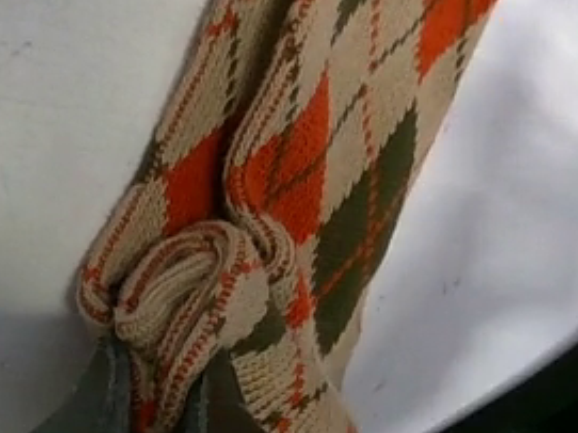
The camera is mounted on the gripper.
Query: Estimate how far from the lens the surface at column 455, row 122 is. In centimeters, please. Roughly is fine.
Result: I'd estimate 24 cm.
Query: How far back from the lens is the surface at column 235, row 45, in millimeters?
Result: Depth: 160 mm.
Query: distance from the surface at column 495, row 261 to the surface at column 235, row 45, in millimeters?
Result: Looks like 151 mm.
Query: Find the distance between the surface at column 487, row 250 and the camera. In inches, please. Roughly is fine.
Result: The depth is 11 in.
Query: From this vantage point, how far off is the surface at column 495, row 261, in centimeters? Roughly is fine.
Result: 28 cm.
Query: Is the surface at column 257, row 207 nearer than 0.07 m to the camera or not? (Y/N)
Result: N
